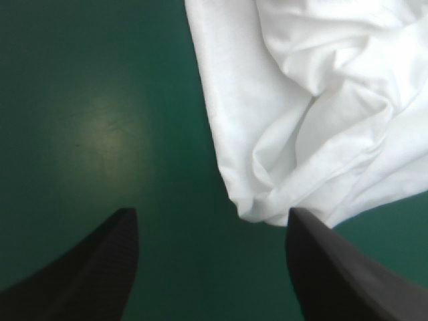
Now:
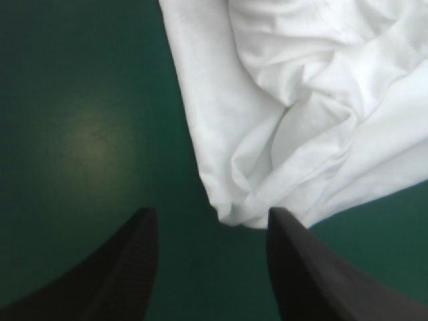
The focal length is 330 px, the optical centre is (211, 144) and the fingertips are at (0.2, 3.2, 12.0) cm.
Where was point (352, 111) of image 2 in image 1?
[388, 101]
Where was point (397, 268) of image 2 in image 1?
[426, 270]
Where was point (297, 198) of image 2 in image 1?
[324, 195]
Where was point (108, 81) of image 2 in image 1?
[126, 69]
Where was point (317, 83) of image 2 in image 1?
[350, 71]
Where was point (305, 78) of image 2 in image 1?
[337, 65]
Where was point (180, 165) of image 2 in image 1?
[199, 158]
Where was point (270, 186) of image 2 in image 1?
[296, 181]
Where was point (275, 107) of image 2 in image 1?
[301, 96]
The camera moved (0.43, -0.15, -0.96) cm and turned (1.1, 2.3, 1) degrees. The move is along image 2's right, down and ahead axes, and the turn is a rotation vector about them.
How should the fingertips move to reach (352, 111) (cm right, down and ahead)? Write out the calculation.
In image 1: (388, 101)
Lens distortion: small
Without the rotation = (388, 101) rotated by (-1.1, -2.3, -1) degrees = (370, 105)
Disparity in x = 370 - 352 = 18 px
Pixels from centre = 370 - 211 = 159 px
Depth = (focal length · move right - pixels from centre · move ahead) / disparity = (330 · 0.43 - 159 · (-0.96)) / 18 = (141.9 - (-152.64)) / 18 = 294.54 / 18 = 16.4 cm
Right of the camera = (x - centre x) · depth / focal length = (352 - 211) · 16.4 / 330 = 7.0 cm
Down from the camera = (y - centre y) · depth / focal length = (111 - 144) · 16.4 / 330 = -1.6 cm
Offset = (right, down, depth) - fingertips = (7.0, -1.6, 16.4) - (0.2, 3.2, 12.0) = (6.8, -4.8, 4.4) cm
Is that point where the fingertips would close? no
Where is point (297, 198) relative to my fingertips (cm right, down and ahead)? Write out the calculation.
In image 1: (324, 195)
Lens distortion: small
Without the rotation = (324, 195) rotated by (-1.1, -2.3, -1) degrees = (311, 199)
Disparity in x = 311 - 297 = 14 px
Pixels from centre = 311 - 211 = 100 px
Depth = (focal length · move right - pixels from centre · move ahead) / disparity = (330 · 0.43 - 100 · (-0.96)) / 14 = (141.9 - (-96)) / 14 = 237.9 / 14 = 17.0 cm
Right of the camera = (x - centre x) · depth / focal length = (297 - 211) · 17.0 / 330 = 4.4 cm
Down from the camera = (y - centre y) · depth / focal length = (198 - 144) · 17.0 / 330 = 2.8 cm
Offset = (right, down, depth) - fingertips = (4.4, 2.8, 17.0) - (0.2, 3.2, 12.0) = (4.2, -0.4, 5.0) cm
Is that point where the fingertips would close? no
